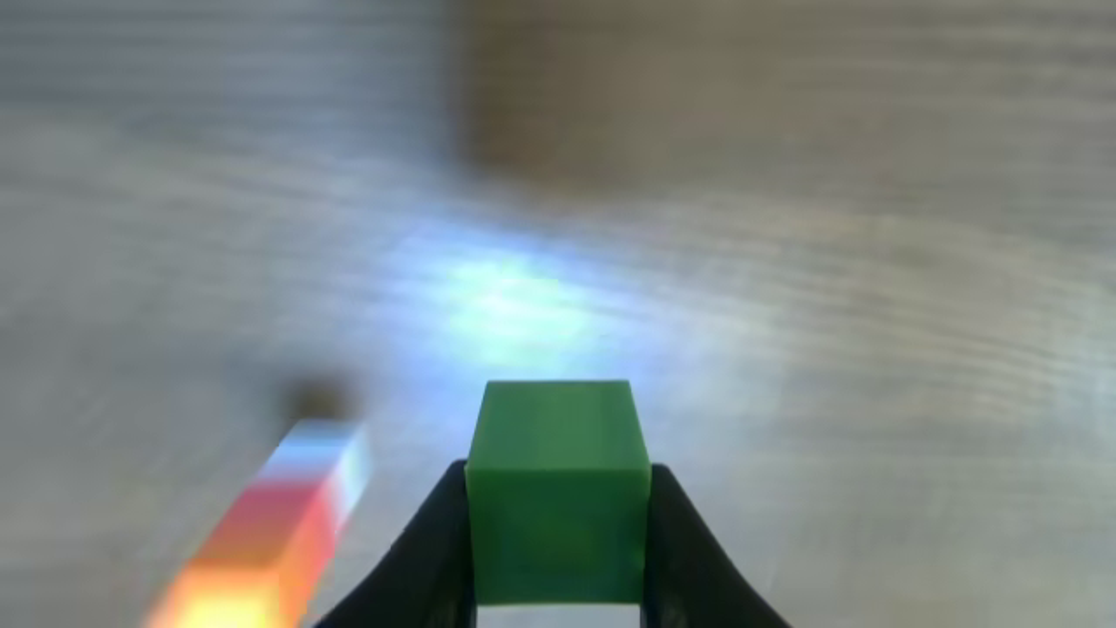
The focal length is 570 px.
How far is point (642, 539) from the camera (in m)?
0.08
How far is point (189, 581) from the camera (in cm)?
15.2
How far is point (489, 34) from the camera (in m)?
0.17
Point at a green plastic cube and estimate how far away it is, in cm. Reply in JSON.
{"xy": [560, 464], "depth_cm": 8.1}
